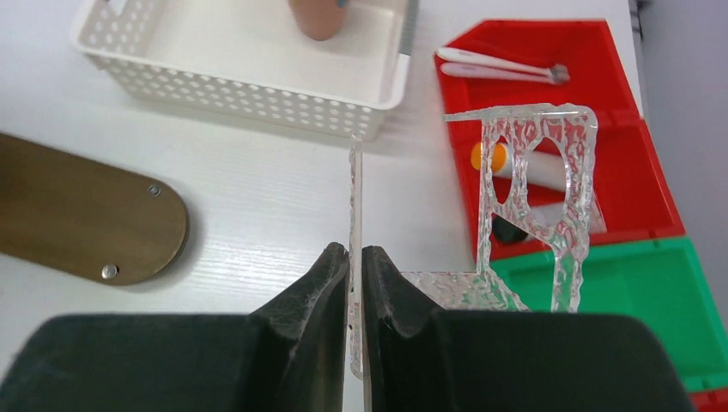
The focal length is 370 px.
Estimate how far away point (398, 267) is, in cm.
37.0
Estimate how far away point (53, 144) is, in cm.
36.8
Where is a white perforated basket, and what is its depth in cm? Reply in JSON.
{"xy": [218, 56], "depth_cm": 41.7}
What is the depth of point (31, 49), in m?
0.396
